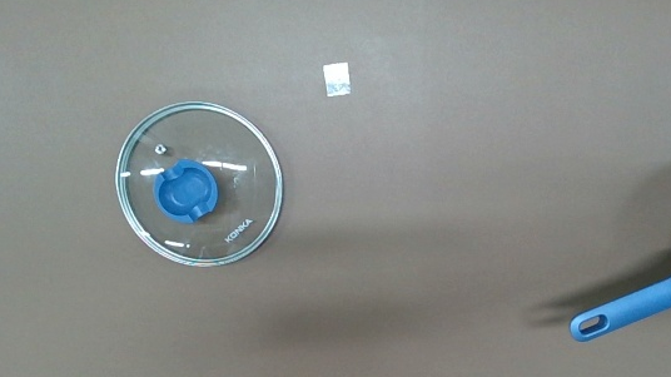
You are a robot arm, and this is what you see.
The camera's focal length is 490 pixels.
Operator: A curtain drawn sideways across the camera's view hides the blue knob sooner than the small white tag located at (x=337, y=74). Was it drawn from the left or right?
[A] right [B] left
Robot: B
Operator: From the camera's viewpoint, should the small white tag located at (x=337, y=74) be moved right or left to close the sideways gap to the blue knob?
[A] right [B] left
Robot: B
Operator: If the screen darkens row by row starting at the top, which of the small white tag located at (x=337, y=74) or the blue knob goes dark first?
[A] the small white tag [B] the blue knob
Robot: A
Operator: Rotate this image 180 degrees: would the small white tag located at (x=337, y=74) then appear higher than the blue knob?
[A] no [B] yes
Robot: A
